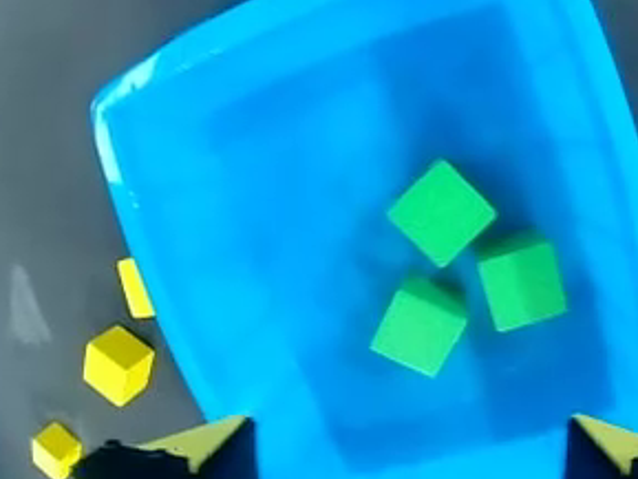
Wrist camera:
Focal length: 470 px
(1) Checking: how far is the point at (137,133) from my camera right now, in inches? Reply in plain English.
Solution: Measured from the camera, the point at (137,133) is 6.8 in away.
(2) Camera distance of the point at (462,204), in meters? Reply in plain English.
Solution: Seen from the camera, the point at (462,204) lies at a depth of 0.161 m.
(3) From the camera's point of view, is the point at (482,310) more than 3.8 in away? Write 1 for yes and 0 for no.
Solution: 1
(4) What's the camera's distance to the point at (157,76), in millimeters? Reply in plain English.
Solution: In this image, the depth of the point at (157,76) is roughly 147 mm.
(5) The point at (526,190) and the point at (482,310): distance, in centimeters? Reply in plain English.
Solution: The distance separating the point at (526,190) and the point at (482,310) is roughly 5.7 cm.
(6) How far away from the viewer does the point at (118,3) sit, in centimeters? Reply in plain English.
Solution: The z-distance from the camera to the point at (118,3) is 23.0 cm.
